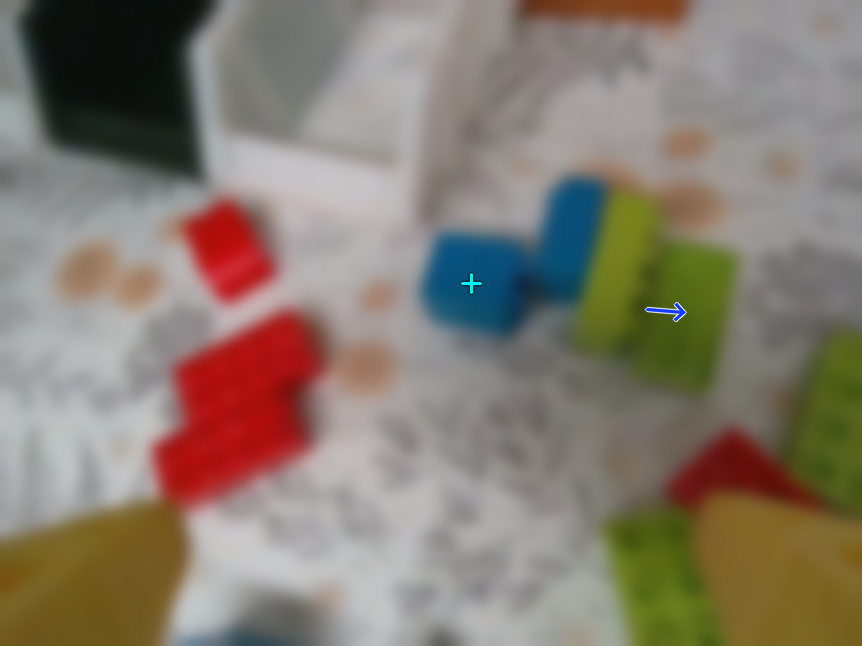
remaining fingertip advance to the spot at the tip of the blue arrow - 13.2 centimetres
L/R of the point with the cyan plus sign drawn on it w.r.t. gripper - right
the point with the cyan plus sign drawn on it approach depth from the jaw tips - 13.9 centimetres
